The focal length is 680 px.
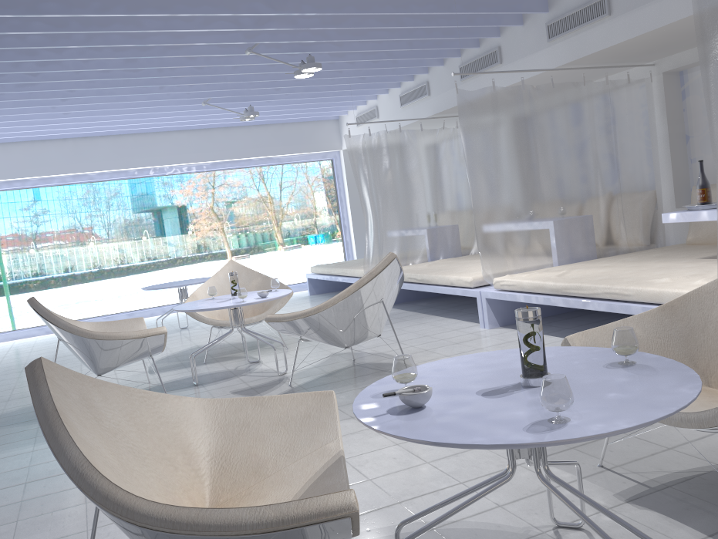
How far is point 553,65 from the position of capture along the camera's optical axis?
5637 millimetres

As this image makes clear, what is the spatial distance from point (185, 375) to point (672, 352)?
11.7ft

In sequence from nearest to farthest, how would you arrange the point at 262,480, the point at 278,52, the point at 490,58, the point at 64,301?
the point at 262,480 → the point at 278,52 → the point at 490,58 → the point at 64,301

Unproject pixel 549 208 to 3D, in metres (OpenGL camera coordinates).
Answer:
(1.55, 0.50, -5.55)

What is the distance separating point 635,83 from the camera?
5.86 m

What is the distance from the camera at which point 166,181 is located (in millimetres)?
10950

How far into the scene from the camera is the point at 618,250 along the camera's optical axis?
5.84 meters

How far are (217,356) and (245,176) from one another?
20.5 ft

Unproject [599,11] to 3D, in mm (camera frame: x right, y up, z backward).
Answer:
(1794, 1926, -5050)

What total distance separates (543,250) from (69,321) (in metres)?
3.60

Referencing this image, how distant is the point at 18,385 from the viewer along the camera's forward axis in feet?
18.1

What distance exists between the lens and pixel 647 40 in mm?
4983

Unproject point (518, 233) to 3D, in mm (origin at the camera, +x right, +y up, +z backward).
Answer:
(1264, 287, -5393)

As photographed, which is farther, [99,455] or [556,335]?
[556,335]

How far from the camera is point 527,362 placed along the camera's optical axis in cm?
166

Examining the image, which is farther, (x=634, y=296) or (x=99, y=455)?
(x=634, y=296)

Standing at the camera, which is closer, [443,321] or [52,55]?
[52,55]

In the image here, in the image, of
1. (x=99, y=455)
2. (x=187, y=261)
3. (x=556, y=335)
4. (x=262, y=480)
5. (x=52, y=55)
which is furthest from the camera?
(x=187, y=261)

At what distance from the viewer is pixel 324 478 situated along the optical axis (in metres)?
1.87

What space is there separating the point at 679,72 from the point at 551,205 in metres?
1.76

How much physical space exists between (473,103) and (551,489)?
4.05 m

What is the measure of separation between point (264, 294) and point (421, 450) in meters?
2.03

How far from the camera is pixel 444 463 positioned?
8.77ft
